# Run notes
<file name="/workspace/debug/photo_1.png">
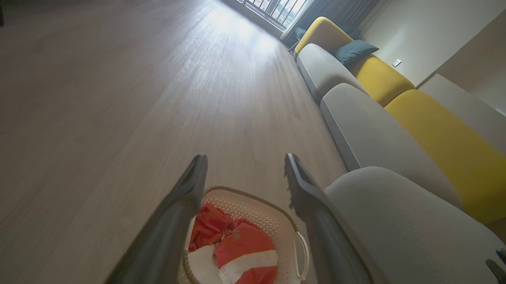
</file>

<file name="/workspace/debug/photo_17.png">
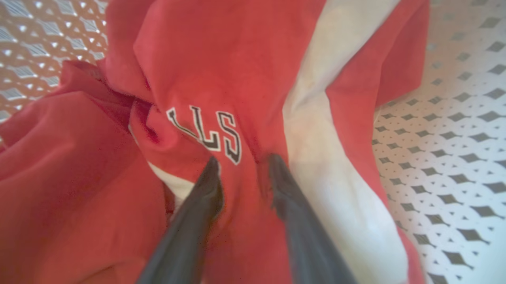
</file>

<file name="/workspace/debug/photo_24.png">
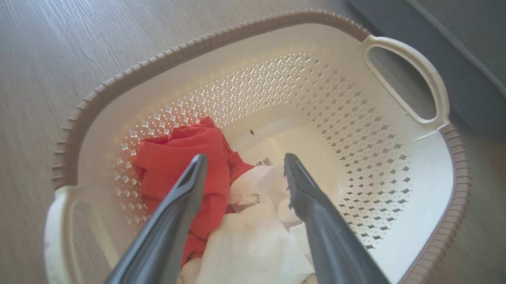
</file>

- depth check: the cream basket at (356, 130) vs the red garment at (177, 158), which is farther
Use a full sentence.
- Of the cream basket at (356, 130) and the red garment at (177, 158), the one farther from the camera is the cream basket.
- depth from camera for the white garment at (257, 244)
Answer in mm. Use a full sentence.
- The z-distance from the camera to the white garment at (257, 244) is 176 millimeters.
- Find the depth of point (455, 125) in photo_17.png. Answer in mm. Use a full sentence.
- The estimated depth of point (455, 125) in photo_17.png from the camera is 110 millimeters.
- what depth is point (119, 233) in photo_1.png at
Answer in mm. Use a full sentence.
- The camera is separated from point (119, 233) in photo_1.png by 446 millimeters.
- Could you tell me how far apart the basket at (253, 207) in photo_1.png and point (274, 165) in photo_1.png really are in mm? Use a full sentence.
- The straight-line distance between the basket at (253, 207) in photo_1.png and point (274, 165) in photo_1.png is 402 millimeters.
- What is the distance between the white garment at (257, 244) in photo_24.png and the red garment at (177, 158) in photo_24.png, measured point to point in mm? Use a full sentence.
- The segment joining the white garment at (257, 244) in photo_24.png and the red garment at (177, 158) in photo_24.png has a length of 110 millimeters.
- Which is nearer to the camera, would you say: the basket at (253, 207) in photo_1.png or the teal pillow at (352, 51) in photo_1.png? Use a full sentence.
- Looking at the basket at (253, 207) in photo_1.png and the teal pillow at (352, 51) in photo_1.png, the camera sits closer to the basket.
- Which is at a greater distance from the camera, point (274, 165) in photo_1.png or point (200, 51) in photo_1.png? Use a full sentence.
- Between point (200, 51) in photo_1.png and point (274, 165) in photo_1.png, the one that lies farther from the camera is point (200, 51) in photo_1.png.
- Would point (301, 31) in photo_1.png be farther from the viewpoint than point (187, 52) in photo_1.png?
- yes
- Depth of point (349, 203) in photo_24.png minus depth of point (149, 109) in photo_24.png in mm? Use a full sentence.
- Point (349, 203) in photo_24.png is more remote from the camera than point (149, 109) in photo_24.png by 95 millimeters.
